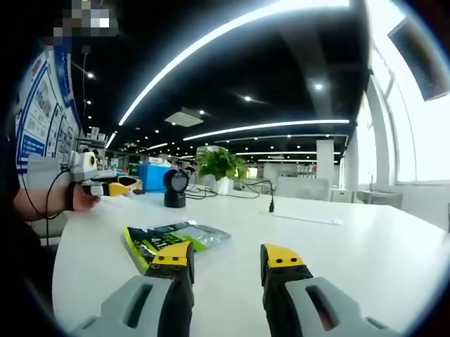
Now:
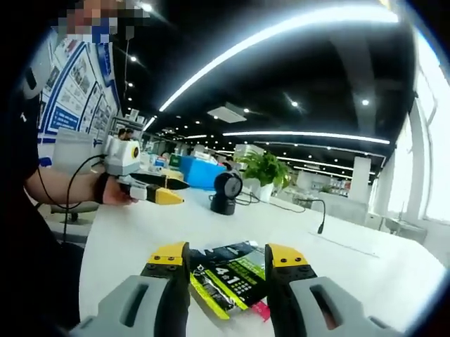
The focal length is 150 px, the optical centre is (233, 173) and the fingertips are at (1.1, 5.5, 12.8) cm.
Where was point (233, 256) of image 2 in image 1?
[168, 231]
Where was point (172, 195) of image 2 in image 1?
[122, 186]
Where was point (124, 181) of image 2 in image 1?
[86, 183]
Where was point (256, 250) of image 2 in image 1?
[193, 226]
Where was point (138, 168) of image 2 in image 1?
[97, 173]
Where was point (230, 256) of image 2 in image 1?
[166, 231]
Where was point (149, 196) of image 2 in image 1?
[105, 191]
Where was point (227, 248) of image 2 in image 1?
[167, 226]
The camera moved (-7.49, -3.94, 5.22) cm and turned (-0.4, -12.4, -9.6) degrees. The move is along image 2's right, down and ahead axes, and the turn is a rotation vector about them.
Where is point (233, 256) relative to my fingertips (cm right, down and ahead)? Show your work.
Same point in image 1: (168, 231)
Lens distortion: too large to triangulate
Depth by eye ≈ 19.9 cm
Right of the camera ≈ -0.1 cm
Down from the camera ≈ 12.4 cm
From the fingertips = (right, down, depth) - fingertips = (-0.1, 12.4, 19.9) - (1.1, 5.5, 12.8) = (-1.2, 6.9, 7.1) cm
Between the fingers? no
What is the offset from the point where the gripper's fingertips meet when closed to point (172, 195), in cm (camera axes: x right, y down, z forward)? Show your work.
Same point in image 1: (122, 186)
Lens distortion: too large to triangulate
Depth by eye ≈ 23.0 cm
Right of the camera ≈ -10.0 cm
Down from the camera ≈ 3.6 cm
From the fingertips = (right, down, depth) - fingertips = (-10.0, 3.6, 23.0) - (1.1, 5.5, 12.8) = (-11.1, -1.9, 10.2) cm
Between the fingers? no
